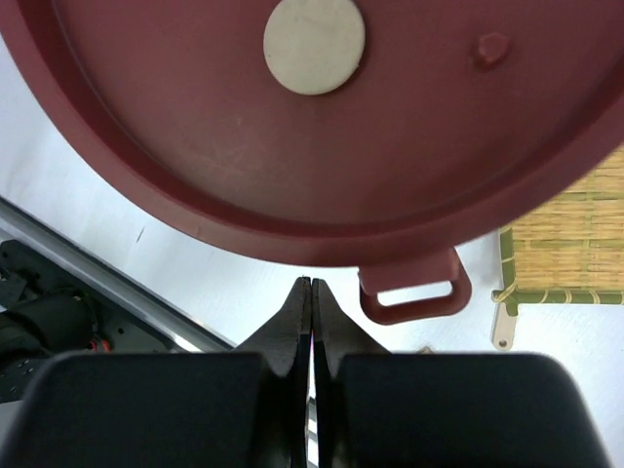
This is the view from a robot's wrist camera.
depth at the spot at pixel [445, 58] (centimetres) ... 7.5
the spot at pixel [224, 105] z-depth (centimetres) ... 8.3
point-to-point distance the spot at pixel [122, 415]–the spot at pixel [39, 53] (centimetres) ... 8.3
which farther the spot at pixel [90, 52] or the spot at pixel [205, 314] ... spot at pixel [205, 314]
